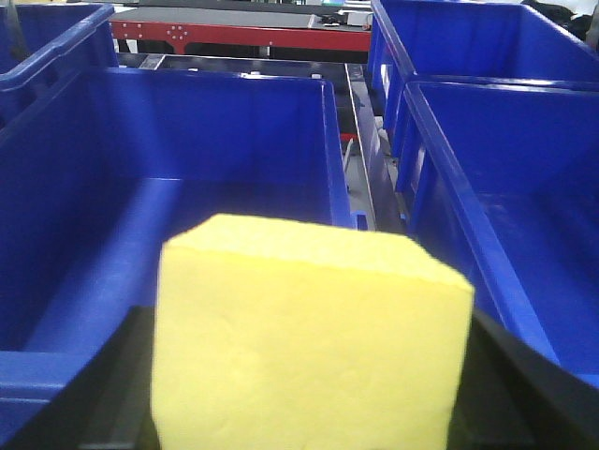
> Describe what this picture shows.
A blurry yellow block-like object is close to the camera, with blue open bins and some metal framing behind it.
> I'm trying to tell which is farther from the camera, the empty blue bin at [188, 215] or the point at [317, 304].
The empty blue bin at [188, 215] sits farther back.
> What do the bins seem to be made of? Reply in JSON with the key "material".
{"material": "plastic"}
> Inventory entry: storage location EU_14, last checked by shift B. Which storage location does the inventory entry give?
The storage location is EU_14.
